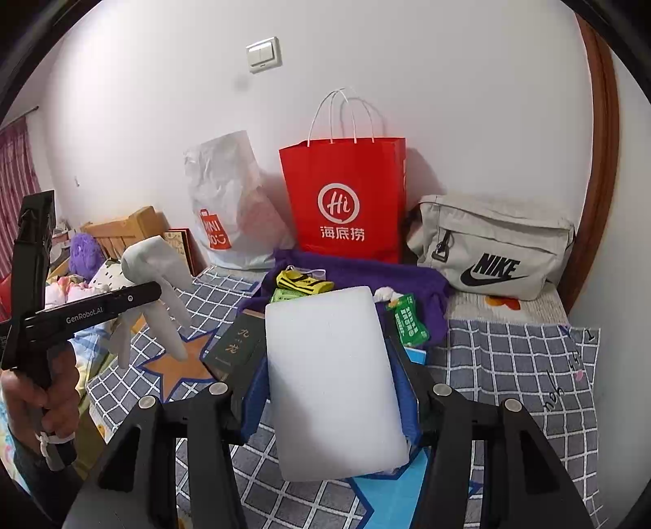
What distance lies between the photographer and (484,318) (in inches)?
15.59

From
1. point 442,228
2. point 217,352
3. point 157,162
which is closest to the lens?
point 217,352

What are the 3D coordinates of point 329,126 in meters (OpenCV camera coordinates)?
(-0.003, -0.339, 0.494)

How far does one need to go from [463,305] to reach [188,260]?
95.2cm

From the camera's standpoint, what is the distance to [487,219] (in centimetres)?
38.7

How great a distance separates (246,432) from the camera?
62 mm

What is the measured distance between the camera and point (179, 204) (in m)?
0.798

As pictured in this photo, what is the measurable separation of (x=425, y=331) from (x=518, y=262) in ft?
0.778

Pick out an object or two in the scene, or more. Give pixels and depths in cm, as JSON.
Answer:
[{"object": "white sponge", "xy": [334, 379], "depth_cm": 9.1}]

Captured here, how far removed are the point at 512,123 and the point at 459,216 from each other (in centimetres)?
26.0

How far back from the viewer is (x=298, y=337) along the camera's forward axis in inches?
4.04

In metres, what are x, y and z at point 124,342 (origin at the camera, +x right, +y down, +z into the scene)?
(-0.198, 0.062, 0.174)

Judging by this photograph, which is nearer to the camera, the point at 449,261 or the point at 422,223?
the point at 449,261

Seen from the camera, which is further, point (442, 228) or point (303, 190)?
point (303, 190)

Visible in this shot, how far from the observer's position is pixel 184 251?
0.867 metres

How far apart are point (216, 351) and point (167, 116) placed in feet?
2.609

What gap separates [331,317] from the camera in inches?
4.12

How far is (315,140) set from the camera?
1.707ft
